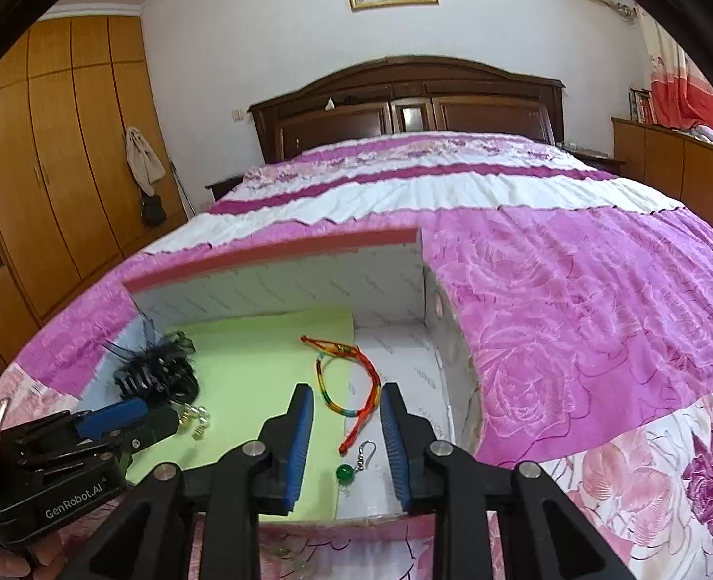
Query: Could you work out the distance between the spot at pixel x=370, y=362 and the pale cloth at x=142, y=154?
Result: Straight line: 2.36 m.
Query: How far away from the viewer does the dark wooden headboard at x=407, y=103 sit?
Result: Its depth is about 1.54 m.
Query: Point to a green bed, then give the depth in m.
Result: I can't spot any green bed.
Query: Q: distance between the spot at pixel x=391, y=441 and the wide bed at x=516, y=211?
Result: Around 0.45 m.
